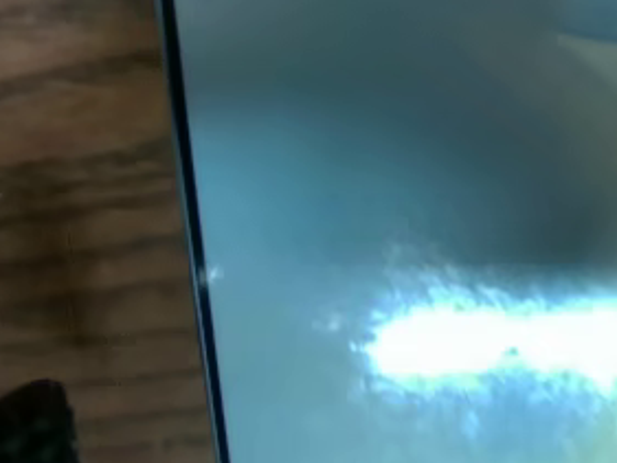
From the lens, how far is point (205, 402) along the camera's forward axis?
0.115 m

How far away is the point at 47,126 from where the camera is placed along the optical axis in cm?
9.6

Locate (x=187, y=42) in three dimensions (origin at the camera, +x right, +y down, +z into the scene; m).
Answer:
(-0.013, -0.021, 0.079)

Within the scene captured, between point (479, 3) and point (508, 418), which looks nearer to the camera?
point (479, 3)

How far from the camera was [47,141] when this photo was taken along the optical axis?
0.097 metres

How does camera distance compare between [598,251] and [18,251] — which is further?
[18,251]

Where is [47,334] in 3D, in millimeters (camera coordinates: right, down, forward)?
(-38, 15, 114)

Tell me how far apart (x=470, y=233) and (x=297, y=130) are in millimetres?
24

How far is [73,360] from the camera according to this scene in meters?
0.115

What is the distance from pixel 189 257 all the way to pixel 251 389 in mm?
20

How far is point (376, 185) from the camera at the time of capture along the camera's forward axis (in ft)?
0.271

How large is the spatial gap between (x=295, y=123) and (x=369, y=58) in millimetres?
12

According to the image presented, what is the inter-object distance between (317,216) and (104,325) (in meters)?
0.042

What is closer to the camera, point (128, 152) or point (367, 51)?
point (367, 51)

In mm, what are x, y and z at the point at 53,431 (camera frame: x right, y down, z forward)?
(-31, 24, 96)

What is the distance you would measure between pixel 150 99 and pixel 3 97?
0.019 metres

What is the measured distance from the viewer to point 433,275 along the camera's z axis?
87 millimetres

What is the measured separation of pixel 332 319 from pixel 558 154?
35 millimetres

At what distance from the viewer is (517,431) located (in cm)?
9.6

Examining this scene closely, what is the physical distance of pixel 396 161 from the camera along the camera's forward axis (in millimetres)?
81

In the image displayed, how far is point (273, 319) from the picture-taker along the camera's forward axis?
3.73 inches
